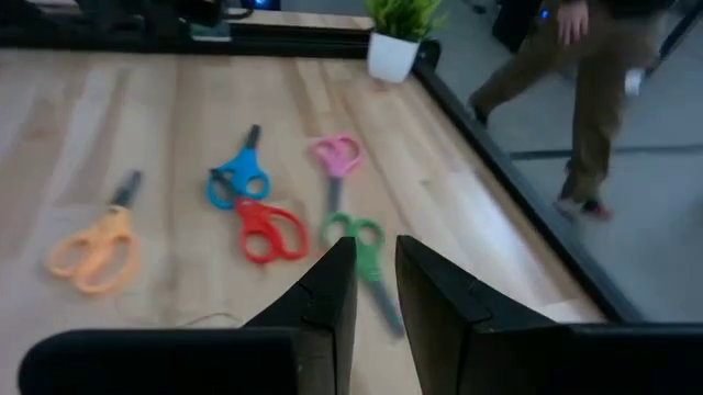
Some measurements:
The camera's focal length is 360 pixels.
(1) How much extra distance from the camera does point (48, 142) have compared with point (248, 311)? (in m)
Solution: 0.084 metres
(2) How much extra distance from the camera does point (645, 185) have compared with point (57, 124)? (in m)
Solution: 1.596 metres
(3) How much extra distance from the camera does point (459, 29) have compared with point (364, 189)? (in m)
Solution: 2.740 metres
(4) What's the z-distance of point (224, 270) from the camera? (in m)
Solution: 0.283 metres
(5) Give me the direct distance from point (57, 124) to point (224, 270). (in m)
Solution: 0.258 metres
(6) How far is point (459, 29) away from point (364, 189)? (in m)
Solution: 3.252 metres
